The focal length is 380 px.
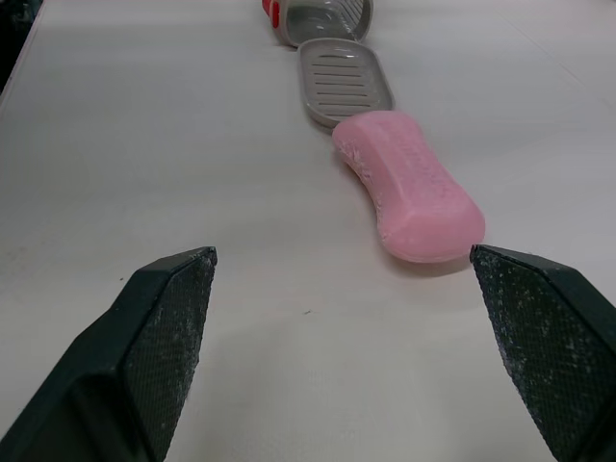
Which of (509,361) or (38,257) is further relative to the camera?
(38,257)

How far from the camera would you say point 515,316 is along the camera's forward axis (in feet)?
0.268

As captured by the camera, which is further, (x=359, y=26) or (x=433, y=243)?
(x=359, y=26)

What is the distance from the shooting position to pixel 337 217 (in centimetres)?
18.1

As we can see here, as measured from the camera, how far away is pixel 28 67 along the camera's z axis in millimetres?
230

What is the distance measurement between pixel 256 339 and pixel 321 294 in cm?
3.3

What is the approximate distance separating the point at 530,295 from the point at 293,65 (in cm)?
22.7

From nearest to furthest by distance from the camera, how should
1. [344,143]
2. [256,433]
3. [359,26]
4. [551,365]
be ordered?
[551,365] → [256,433] → [344,143] → [359,26]

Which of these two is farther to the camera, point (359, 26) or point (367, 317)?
point (359, 26)

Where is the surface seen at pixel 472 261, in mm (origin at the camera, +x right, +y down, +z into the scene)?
(45, 8, 104)

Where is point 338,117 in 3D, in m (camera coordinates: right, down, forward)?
(0.017, -0.068, 0.222)

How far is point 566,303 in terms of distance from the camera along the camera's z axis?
66 millimetres

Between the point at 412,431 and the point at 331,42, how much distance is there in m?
0.257

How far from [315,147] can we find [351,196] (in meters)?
0.042

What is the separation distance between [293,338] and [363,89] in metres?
0.179

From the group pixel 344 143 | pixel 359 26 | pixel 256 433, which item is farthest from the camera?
pixel 359 26

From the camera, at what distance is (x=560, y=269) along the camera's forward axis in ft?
0.245

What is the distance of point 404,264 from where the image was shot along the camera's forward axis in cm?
16.6

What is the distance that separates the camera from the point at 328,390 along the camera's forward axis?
12.5 cm

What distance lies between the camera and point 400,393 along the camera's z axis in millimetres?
125

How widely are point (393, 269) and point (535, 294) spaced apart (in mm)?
89

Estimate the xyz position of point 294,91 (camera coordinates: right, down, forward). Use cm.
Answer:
(-1.0, -9.0, 24.0)

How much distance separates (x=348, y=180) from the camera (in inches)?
7.88
